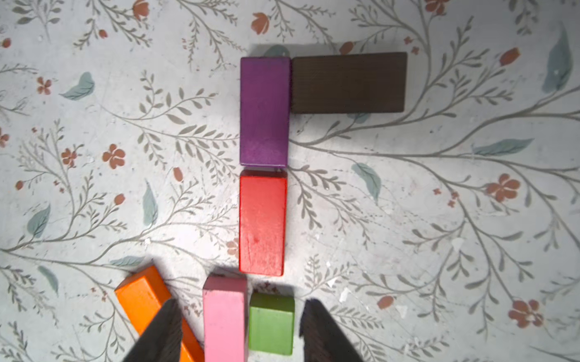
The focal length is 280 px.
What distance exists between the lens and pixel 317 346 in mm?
84

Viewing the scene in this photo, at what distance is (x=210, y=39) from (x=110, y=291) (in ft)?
0.620

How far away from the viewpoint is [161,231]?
7.49 inches

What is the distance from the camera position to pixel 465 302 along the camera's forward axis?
200mm

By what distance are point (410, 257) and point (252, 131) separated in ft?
0.405

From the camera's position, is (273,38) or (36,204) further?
(36,204)

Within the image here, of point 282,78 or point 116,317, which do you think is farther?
point 116,317

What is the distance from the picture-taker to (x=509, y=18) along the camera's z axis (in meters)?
0.162

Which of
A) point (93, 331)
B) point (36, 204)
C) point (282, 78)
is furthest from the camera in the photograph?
point (93, 331)

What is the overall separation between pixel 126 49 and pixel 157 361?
0.555ft

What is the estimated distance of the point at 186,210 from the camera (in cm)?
18.7

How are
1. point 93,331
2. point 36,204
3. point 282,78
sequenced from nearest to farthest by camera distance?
point 282,78 → point 36,204 → point 93,331

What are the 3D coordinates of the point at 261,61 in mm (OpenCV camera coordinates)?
(-17, -63, 151)

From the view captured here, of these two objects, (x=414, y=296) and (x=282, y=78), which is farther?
(x=414, y=296)

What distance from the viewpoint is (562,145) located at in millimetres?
177

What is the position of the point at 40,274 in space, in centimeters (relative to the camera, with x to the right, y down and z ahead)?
(-19.8, 7.0, 19.9)

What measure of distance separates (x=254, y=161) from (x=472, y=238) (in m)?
0.138

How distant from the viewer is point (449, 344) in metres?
0.207

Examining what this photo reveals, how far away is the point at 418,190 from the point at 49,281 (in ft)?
0.904

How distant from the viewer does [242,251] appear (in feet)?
0.586

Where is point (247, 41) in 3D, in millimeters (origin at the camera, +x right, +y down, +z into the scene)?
(-27, -80, 161)

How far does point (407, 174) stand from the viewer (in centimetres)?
18.1

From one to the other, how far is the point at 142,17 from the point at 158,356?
17.4 centimetres
